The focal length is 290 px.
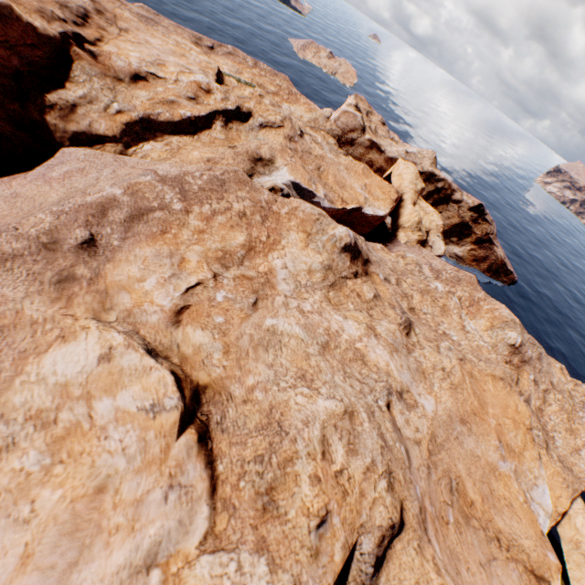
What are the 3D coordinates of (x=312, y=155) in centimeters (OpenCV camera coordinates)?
(272, -1894, 4053)

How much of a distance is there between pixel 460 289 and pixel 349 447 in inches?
1292

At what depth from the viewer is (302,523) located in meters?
11.9

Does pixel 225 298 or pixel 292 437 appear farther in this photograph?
pixel 225 298

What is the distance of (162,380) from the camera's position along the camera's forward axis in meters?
13.2

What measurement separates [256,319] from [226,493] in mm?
9614

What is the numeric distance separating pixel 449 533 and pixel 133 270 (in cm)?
2282

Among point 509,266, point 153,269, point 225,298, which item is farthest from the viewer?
point 509,266

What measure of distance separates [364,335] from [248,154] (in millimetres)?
20274

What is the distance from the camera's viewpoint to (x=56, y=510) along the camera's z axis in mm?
9742

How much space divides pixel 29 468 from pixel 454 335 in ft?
97.4

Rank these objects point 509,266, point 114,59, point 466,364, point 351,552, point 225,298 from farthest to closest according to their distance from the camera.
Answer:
point 509,266 > point 114,59 > point 466,364 > point 225,298 > point 351,552

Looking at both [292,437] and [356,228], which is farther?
[356,228]

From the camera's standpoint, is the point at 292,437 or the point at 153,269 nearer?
the point at 292,437

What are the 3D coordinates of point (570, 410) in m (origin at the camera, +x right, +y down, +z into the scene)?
(32.98, 14.02, 34.66)

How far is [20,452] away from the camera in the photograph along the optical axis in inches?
399

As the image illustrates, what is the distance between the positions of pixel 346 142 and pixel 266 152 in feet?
103

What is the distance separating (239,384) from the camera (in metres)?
15.6

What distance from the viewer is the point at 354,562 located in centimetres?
1275

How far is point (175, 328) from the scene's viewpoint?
53.3ft

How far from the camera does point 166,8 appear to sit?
243 feet

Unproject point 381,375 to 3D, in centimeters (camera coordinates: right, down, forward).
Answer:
(594, 551, 1950)

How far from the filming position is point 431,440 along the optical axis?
18562mm
